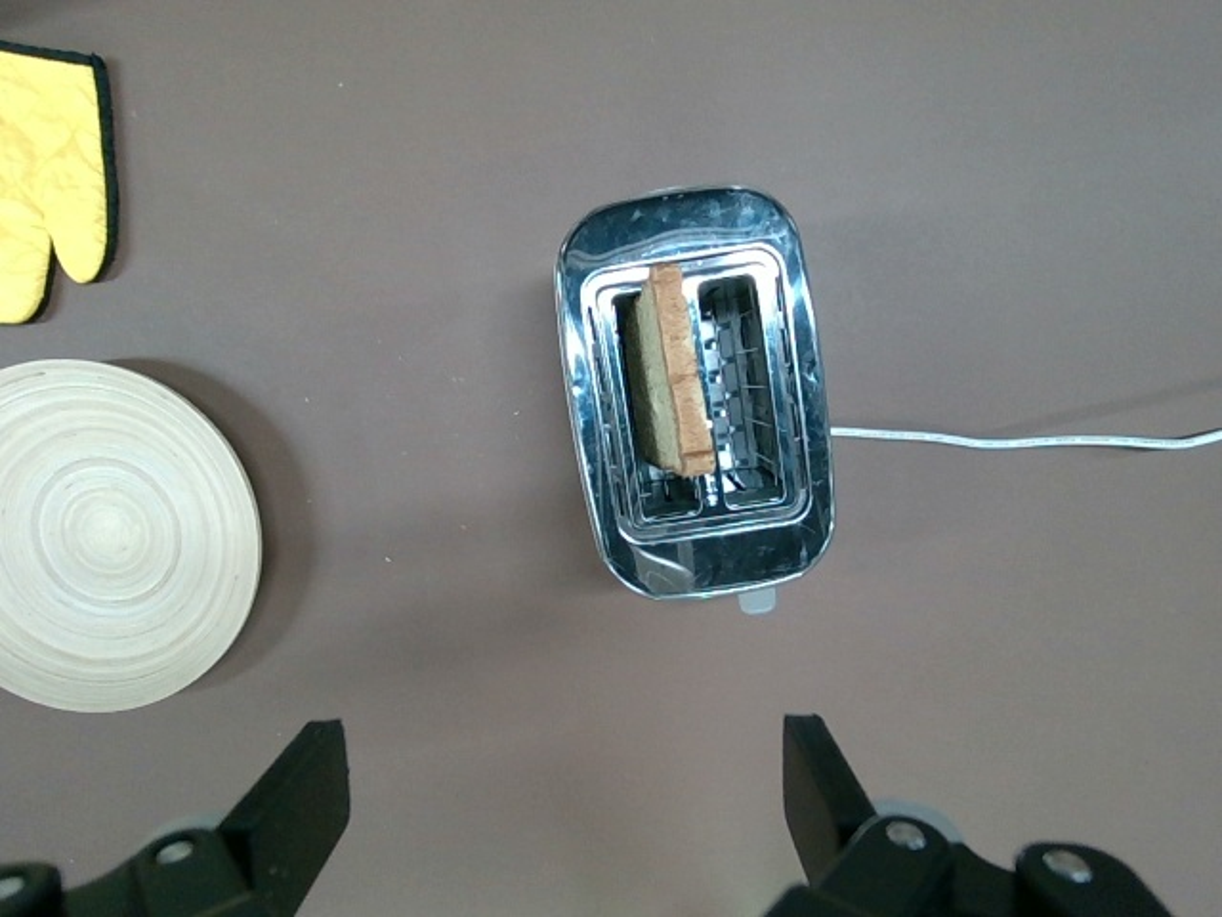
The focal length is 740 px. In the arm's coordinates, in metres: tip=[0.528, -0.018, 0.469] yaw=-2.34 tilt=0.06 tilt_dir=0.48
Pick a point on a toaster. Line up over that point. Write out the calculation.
Toaster: at (736, 530)
Where the gripper would land: (618, 511)
Gap right in the picture ≈ 0.072 m
Gap up in the picture ≈ -0.011 m
Picture right, in the arm's axes = (cos(yaw), sin(yaw)) = (cos(-2.34), sin(-2.34)) = (-0.696, -0.718)
Picture up, in the arm's axes = (-sin(yaw), cos(yaw)) = (0.718, -0.696)
Move = gap right · picture right + gap up · picture up = 0.072 · (-0.696, -0.718) + (-0.011) · (0.718, -0.696) = (-0.058, -0.044) m
Goal = tip + move = (0.528, -0.018) + (-0.058, -0.044) = (0.470, -0.062) m
Length of the move = √((-0.058)² + (-0.044)²) = 0.073 m
Lined up before the move (within 0.02 m)? 0.073 ≥ 0.02, so no
